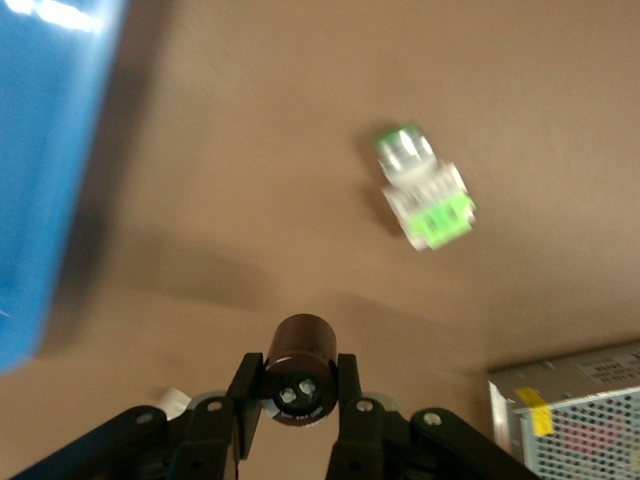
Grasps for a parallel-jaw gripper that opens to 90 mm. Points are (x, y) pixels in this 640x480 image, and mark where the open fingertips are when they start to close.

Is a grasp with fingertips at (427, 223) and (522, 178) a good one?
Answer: No

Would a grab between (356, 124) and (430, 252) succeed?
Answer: Yes

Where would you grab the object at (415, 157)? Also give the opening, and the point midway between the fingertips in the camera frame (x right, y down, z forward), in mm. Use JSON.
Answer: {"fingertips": [[367, 205], [461, 157]], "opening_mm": 58, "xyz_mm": [51, -35, 217]}

